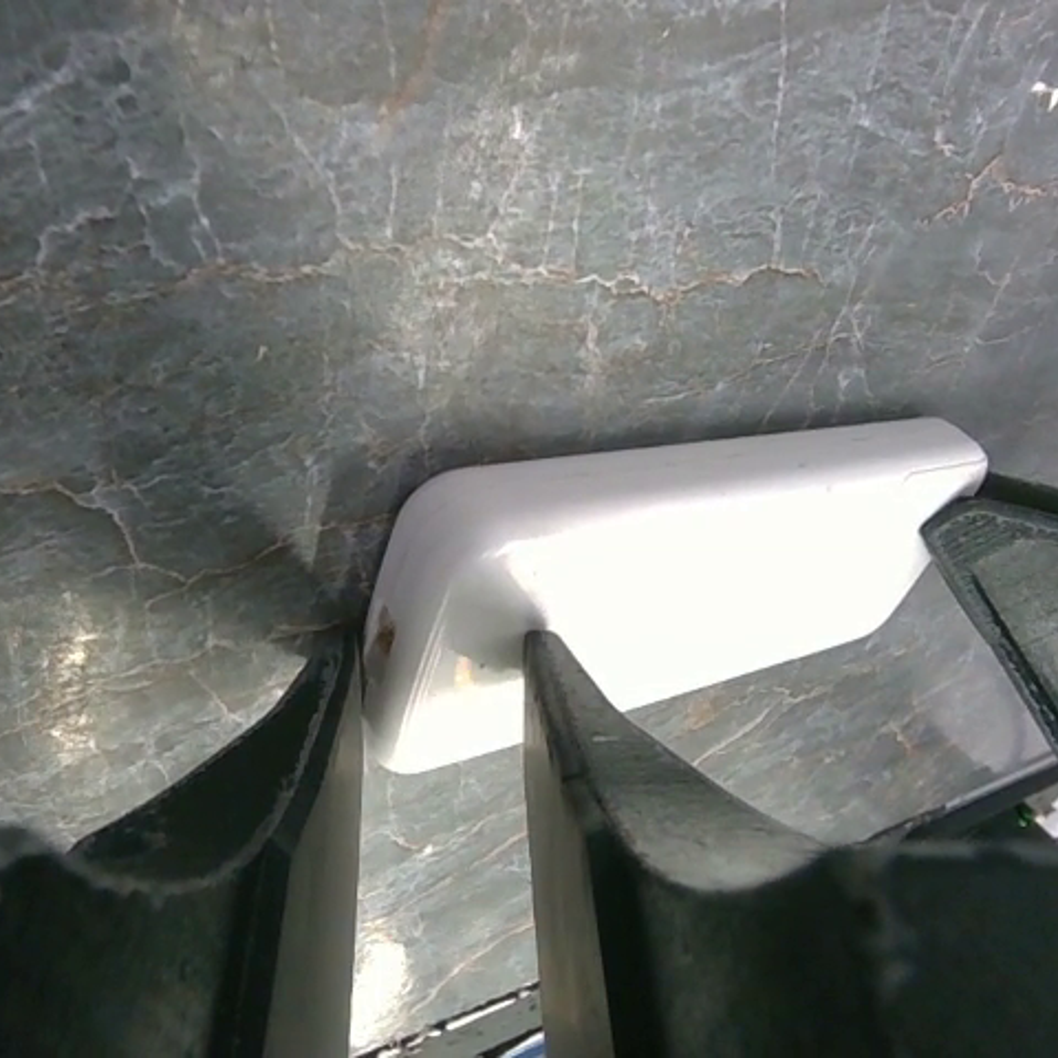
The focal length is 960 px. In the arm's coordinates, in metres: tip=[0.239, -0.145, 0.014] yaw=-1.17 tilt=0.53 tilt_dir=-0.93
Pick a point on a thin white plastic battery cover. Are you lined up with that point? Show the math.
Thin white plastic battery cover: at (715, 556)
Where the gripper would land: (448, 650)
Error right in the image ≈ 0.046 m
Error up in the image ≈ 0.004 m
Image right, in the arm's axes = (cos(yaw), sin(yaw)) = (cos(-1.17), sin(-1.17)) = (0.390, -0.921)
Image up, in the arm's axes = (-sin(yaw), cos(yaw)) = (0.921, 0.390)
Move = error right × image right + error up × image up = 0.046 × (0.390, -0.921) + 0.004 × (0.921, 0.390) = (0.022, -0.041) m
Target = tip + move = (0.239, -0.145) + (0.022, -0.041) = (0.261, -0.186) m
Length of the move = √(0.022² + (-0.041)²) = 0.047 m
Lined up (within 0.02 m)? 0.047 ≥ 0.02, so no
